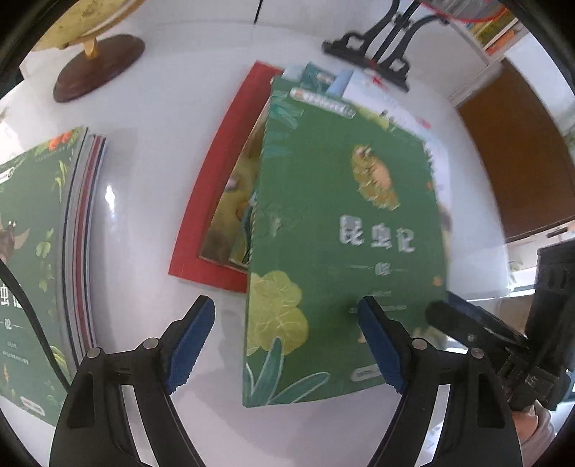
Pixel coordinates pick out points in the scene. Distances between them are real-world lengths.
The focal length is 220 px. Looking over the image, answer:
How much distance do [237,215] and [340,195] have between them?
66 millimetres

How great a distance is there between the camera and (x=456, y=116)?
1.101ft

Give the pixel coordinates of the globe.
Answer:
(97, 61)

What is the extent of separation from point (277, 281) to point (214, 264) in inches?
1.69

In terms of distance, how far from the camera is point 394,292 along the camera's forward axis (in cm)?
13.1

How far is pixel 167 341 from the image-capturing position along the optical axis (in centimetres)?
6.9

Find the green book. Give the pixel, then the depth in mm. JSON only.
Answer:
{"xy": [345, 230], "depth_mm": 129}

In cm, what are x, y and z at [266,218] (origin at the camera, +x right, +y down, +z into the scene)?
(-1.0, -1.1, 11.5)

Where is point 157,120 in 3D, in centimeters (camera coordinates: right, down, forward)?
(-10.8, -10.1, 14.4)

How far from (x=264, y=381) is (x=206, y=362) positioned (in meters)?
0.045

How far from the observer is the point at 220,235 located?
0.129 metres

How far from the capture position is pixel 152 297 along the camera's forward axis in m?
0.118

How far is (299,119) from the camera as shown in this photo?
0.138 metres

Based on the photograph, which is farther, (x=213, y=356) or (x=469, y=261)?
(x=469, y=261)

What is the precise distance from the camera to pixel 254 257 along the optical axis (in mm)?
109

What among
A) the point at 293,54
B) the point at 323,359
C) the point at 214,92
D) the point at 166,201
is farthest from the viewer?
the point at 293,54

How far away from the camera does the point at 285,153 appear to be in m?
0.128

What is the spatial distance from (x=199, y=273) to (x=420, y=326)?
15.9 centimetres

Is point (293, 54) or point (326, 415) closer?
point (326, 415)
